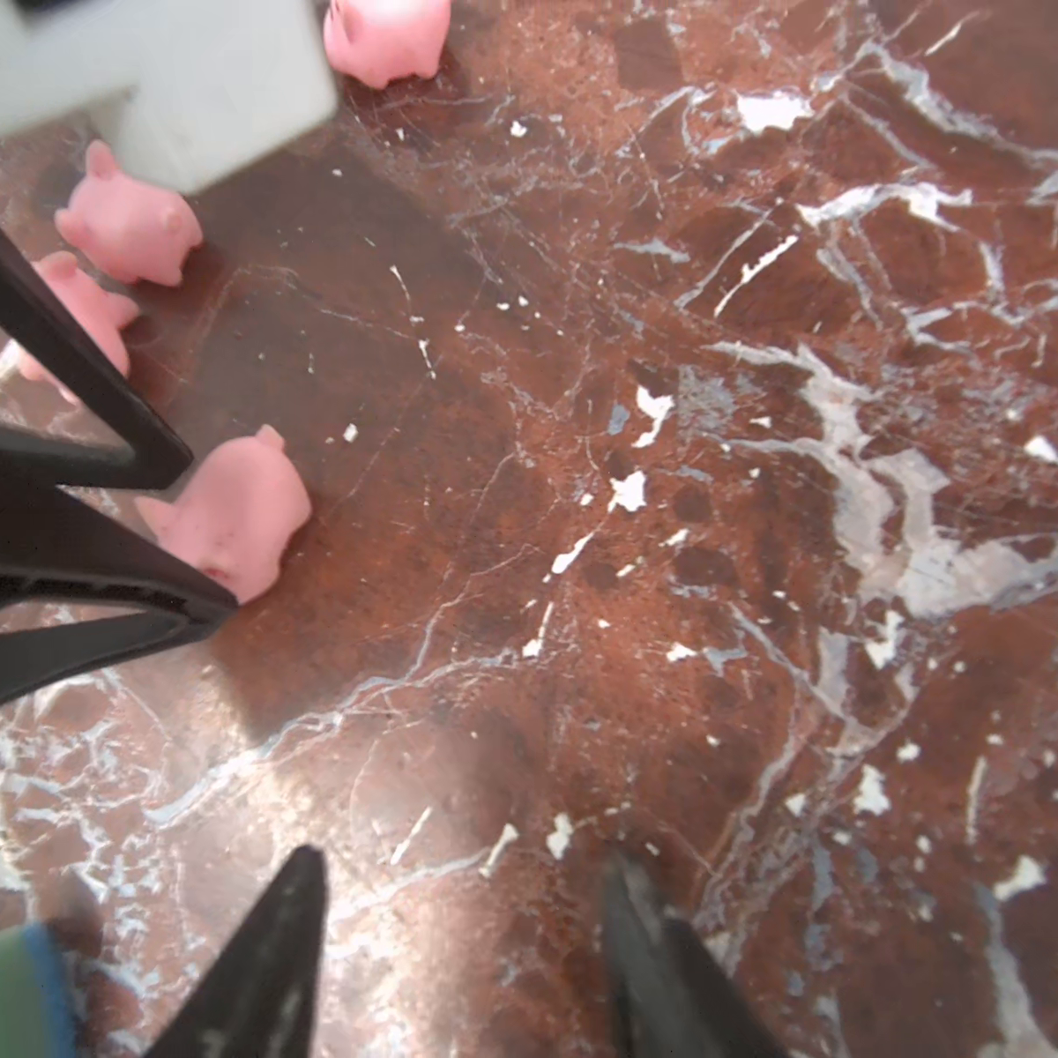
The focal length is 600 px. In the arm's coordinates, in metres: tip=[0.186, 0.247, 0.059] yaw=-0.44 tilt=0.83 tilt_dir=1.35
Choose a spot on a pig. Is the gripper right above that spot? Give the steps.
Pig: pixel (128, 222)
Where the gripper would land: (500, 834)
Offset right in the picture ≈ -0.114 m
Offset up in the picture ≈ 0.172 m
Picture right, in the arm's axes = (cos(yaw), sin(yaw)) = (cos(-0.44), sin(-0.44)) = (0.905, -0.426)
Picture up, in the arm's axes = (-sin(yaw), cos(yaw)) = (0.426, 0.905)
Move = offset right × picture right + offset up × picture up = -0.114 × (0.905, -0.426) + 0.172 × (0.426, 0.905) = (-0.030, 0.204) m
New position = tip + move = (0.186, 0.247) + (-0.030, 0.204) = (0.156, 0.451) m
Distance to move = √((-0.030)² + 0.204²) = 0.206 m
Lined up (within 0.02 m)? 0.206 ≥ 0.02, so no
